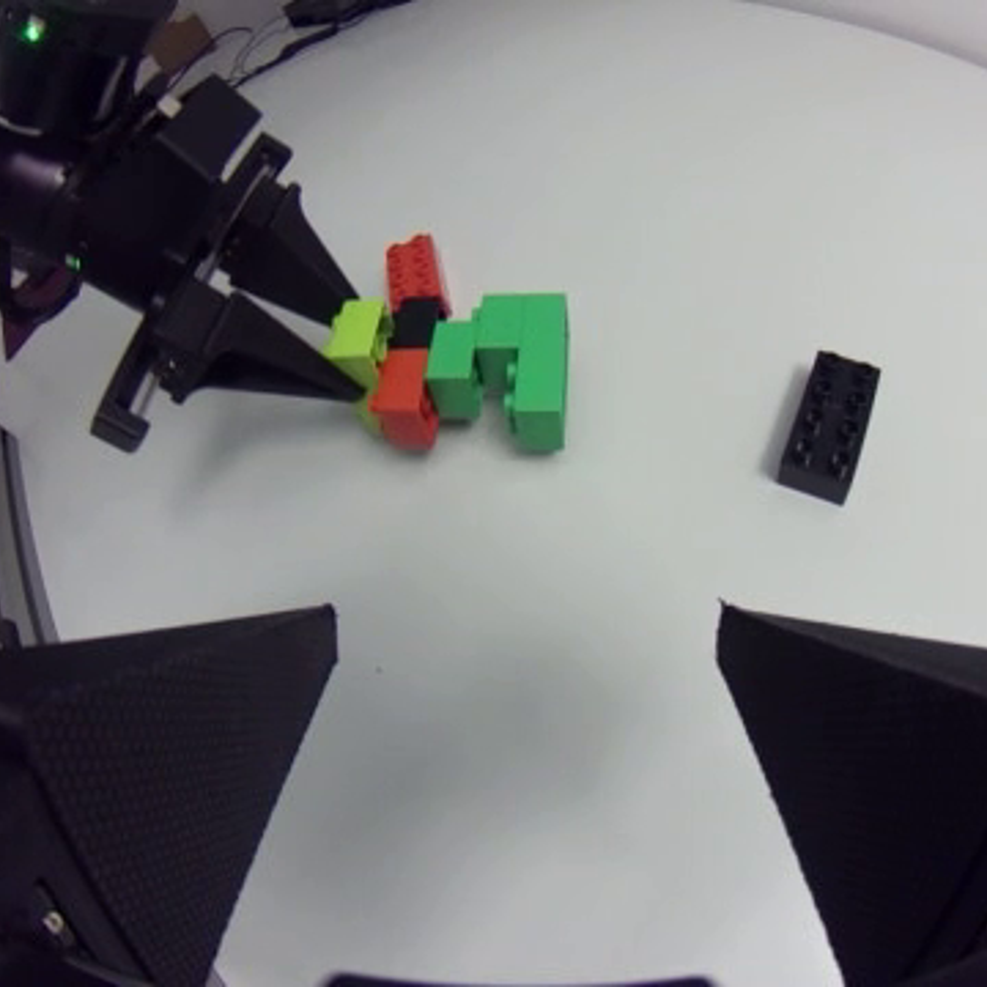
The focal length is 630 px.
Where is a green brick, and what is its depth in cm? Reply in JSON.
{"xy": [453, 379], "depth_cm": 26.3}
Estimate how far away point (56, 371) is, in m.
0.485
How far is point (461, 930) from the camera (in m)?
0.187
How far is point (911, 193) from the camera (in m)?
0.321
